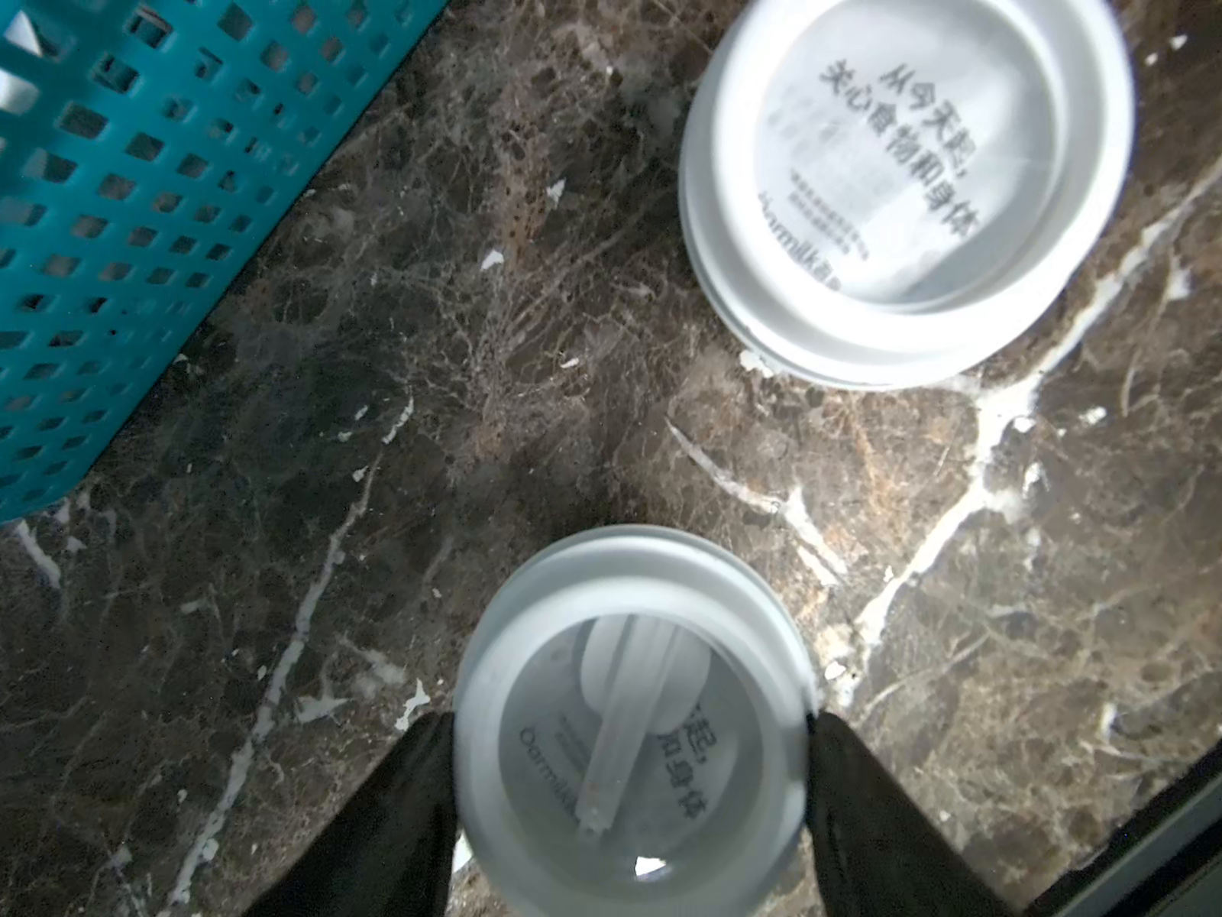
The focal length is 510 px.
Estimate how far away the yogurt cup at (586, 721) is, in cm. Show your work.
True size ≈ 6.0 cm
Edges: (456, 721), (806, 721)
Apparent size = 806 - 456 = 350 px
Distance = focal length * true size / apparent size = 510 * 6.0 / 350 = 8.7 cm
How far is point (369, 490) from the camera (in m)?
0.173
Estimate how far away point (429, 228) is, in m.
0.167
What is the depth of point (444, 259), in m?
0.167
